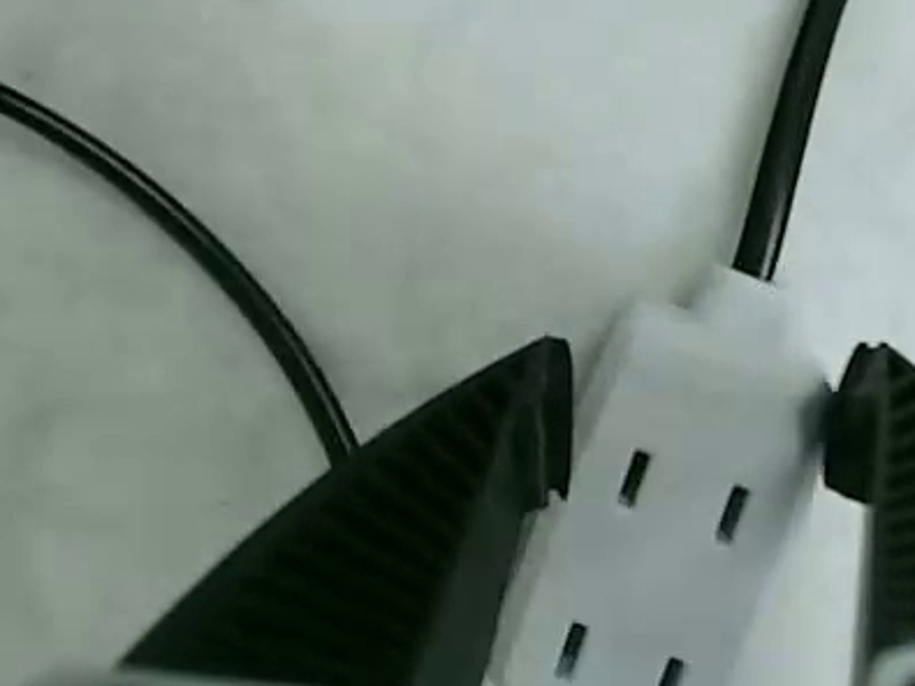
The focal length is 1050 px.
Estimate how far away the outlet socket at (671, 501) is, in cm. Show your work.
Physical size ≈ 2.7 cm
Opposite edges: (574, 465), (784, 544)
Size in pixels = √((784 − 574)² + (544 − 465)²) = 224 px
Depth = focal length × physical size ÷ size in pixels = 1050 × 2.7 ÷ 224 = 12.7 cm
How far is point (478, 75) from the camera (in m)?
0.13
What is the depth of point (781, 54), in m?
0.12
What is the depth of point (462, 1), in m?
0.12
